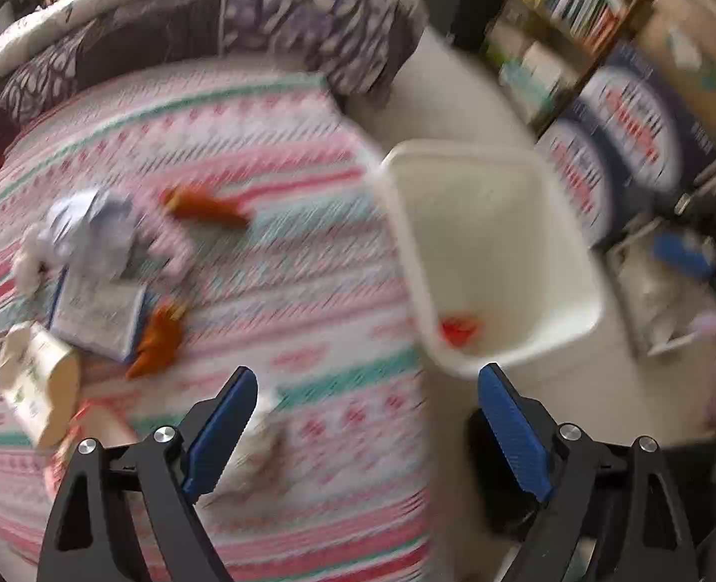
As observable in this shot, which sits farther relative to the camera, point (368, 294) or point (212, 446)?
point (368, 294)

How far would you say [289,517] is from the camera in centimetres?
16.2

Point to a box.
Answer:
(98, 315)

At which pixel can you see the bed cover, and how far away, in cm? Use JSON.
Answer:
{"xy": [273, 307], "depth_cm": 20.9}

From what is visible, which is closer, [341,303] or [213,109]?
[341,303]

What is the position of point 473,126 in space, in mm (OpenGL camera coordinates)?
(313, 451, -714)

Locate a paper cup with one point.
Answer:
(39, 392)

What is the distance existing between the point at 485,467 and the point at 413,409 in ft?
1.086

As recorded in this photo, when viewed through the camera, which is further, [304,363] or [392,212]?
[392,212]

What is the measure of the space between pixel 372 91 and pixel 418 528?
0.560 metres

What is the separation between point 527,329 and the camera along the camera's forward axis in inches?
14.80

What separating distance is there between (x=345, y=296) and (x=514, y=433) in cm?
15.7

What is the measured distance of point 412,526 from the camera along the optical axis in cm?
17.0

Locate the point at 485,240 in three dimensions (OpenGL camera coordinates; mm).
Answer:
(197, 78, -445)

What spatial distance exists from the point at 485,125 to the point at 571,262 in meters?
0.624

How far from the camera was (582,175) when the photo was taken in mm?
600

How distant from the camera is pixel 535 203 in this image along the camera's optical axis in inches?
13.12

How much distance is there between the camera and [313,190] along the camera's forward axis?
0.243 m

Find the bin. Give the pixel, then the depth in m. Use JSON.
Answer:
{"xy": [564, 247], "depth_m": 0.300}

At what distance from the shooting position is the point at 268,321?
0.205 meters

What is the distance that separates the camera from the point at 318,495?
17.1 centimetres
